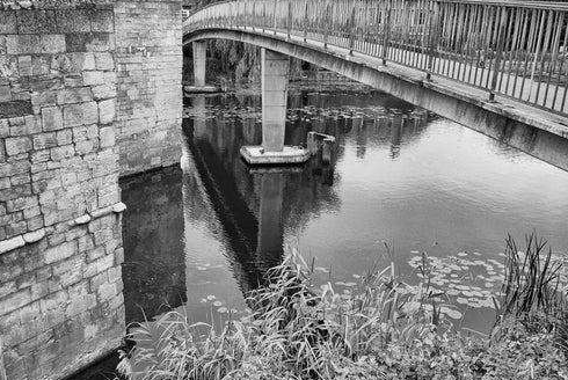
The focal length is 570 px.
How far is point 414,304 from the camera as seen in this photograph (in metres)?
6.74

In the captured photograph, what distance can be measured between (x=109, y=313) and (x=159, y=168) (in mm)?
9843

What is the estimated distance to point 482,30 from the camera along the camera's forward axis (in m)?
7.02

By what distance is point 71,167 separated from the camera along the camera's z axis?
674 centimetres

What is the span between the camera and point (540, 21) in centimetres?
614

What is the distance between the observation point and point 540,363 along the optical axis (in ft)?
15.0

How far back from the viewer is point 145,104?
15916mm

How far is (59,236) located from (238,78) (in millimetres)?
24352

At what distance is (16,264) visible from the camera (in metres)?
6.31

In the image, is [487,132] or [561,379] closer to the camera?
[561,379]

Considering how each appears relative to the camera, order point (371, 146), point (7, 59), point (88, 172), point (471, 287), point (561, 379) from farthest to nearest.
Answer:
point (371, 146), point (471, 287), point (88, 172), point (7, 59), point (561, 379)

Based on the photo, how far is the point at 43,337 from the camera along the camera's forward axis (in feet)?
22.3

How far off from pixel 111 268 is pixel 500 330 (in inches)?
193

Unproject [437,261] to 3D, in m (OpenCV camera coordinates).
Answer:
(2.77, 1.30, 10.58)

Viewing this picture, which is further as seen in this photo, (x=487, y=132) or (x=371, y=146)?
(x=371, y=146)

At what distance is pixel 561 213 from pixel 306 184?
20.4 feet

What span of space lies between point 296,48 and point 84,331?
28.9ft

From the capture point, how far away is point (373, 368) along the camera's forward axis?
4662mm

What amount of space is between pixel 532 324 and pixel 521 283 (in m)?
1.83

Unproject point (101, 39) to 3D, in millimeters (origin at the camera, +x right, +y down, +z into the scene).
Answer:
(-2256, -1851, 6996)

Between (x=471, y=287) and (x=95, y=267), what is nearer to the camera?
(x=95, y=267)

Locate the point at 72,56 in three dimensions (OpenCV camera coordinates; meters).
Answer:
(-2.49, -1.57, 6.62)

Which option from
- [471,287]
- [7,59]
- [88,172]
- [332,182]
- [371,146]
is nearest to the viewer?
[7,59]
